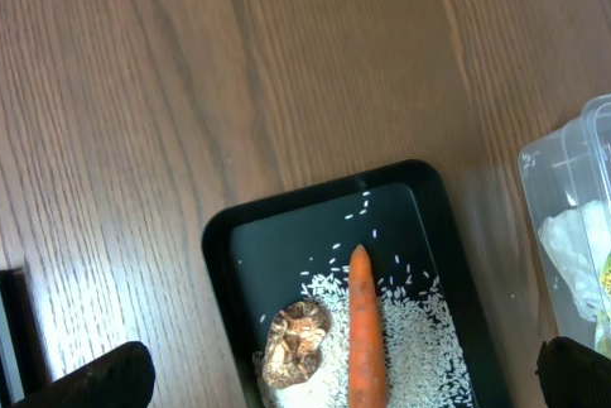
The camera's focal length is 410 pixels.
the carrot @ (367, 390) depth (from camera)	30.0 cm
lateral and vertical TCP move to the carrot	right 1.6 cm, down 17.5 cm
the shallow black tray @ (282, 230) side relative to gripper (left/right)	left
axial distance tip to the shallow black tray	21.7 cm
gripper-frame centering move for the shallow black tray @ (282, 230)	left 5.1 cm, down 8.1 cm
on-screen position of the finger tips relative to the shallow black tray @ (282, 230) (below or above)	below
